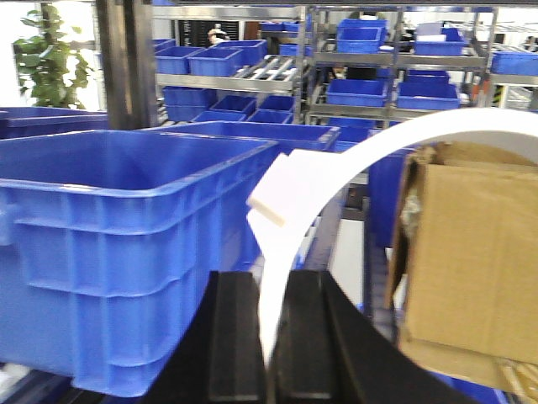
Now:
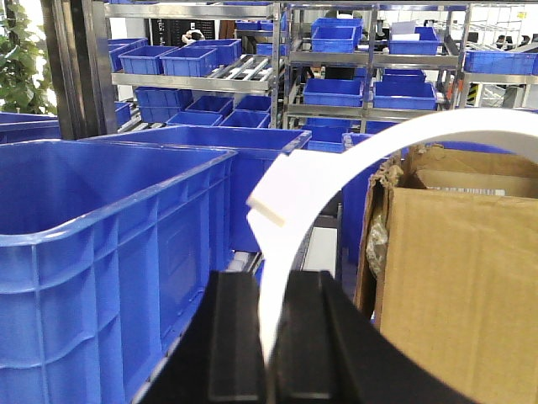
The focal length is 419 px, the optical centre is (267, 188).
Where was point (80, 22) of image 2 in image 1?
[130, 24]
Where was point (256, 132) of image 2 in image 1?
[287, 127]
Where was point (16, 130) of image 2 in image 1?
[71, 122]
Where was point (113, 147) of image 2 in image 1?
[163, 137]
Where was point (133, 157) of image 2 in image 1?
[181, 146]
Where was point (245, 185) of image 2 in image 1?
hidden
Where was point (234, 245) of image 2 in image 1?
hidden
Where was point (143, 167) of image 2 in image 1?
[191, 155]
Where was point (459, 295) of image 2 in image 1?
[481, 255]
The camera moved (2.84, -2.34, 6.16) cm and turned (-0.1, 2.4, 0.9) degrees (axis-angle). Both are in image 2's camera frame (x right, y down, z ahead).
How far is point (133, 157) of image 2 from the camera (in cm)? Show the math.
In image 1: (181, 146)
Lens distortion: small
Corrected for the turn = (181, 146) rotated by (0.1, -2.4, -0.9) degrees = (162, 146)
Shift in x = 162 - 133 = 29 px
Pixels from centre = 162 - 267 = -105 px
Depth = (focal length * move right - pixels from centre * move ahead) / shift = (419 * 2.84 - (-105) * 6.16) / 29 = (1189.96 - (-646.8)) / 29 = 1836.76 / 29 = 63.3 cm
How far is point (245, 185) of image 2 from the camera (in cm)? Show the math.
In image 1: hidden, so can't triangulate
Depth ≈ 63.9 cm
